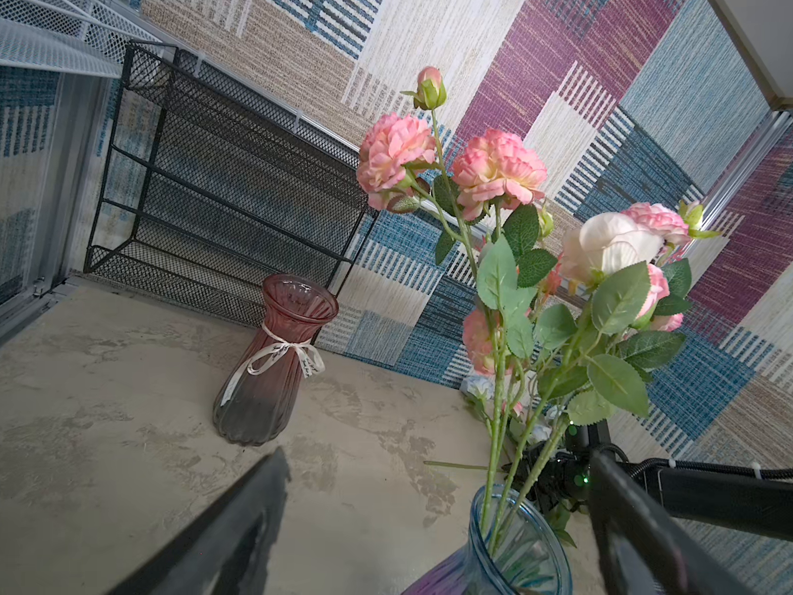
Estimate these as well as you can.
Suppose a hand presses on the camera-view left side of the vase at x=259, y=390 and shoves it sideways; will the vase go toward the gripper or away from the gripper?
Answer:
toward the gripper
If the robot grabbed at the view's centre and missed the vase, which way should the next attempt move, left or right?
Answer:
left
